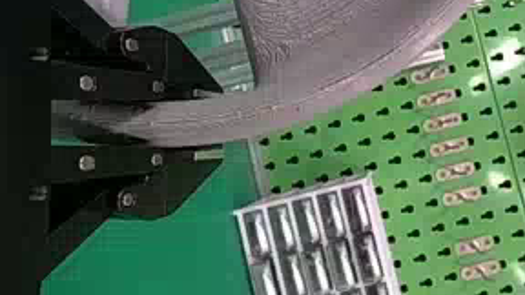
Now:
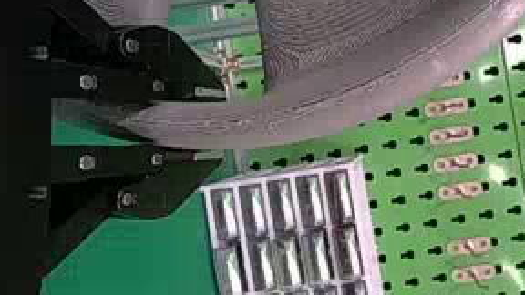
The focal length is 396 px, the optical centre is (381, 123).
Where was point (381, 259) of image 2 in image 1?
[396, 264]
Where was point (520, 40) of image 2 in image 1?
[502, 58]
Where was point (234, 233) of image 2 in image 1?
[266, 250]
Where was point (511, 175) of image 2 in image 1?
[505, 178]
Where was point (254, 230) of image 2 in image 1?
[284, 245]
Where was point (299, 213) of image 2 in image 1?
[323, 227]
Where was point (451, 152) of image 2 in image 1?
[450, 162]
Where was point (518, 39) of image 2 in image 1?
[500, 56]
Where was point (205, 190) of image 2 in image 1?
[237, 214]
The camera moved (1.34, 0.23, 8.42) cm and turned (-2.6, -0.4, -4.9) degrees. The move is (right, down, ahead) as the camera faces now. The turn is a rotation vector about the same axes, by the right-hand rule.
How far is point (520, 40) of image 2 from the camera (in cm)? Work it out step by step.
Same point in image 1: (502, 58)
Lens distortion: small
With the camera's turn undone = (502, 58) rotated by (2.6, 0.4, 4.9) degrees = (512, 50)
Parallax in y = 50 − 40 = 10 px
Pixels from centre = 50 − 123 = -73 px
Depth = (focal length × move down − pixels from centre × move ahead) / parallax = (396 × 0.23 − (-73) × 8.42) / 10 = (91.08 − (-614.66)) / 10 = 705.74 / 10 = 70.6 cm
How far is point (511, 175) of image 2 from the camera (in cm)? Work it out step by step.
Same point in image 1: (505, 178)
Lens distortion: small
With the camera's turn undone = (505, 178) rotated by (2.6, 0.4, 4.9) degrees = (503, 170)
Parallax in x = 503 − 511 = -8 px, too small to triangulate
Estimated depth ≈ 69.4 cm
